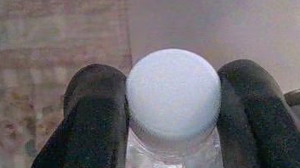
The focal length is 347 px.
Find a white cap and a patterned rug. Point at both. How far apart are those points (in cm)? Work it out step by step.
White cap: pixel (173, 96), depth ≈ 9.0 cm
Patterned rug: pixel (27, 50), depth ≈ 66.6 cm
Offset in the image plane ≈ 24.3 cm
Depth offset = 66.6 − 9.0 = 57.6 cm
Straight-line distance = √(offset in the image plane² + depth offset²) = √(24.3² + 57.6²) = 62.5 cm
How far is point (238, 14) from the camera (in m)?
0.607
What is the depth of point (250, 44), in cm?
61.1
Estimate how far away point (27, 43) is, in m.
0.664
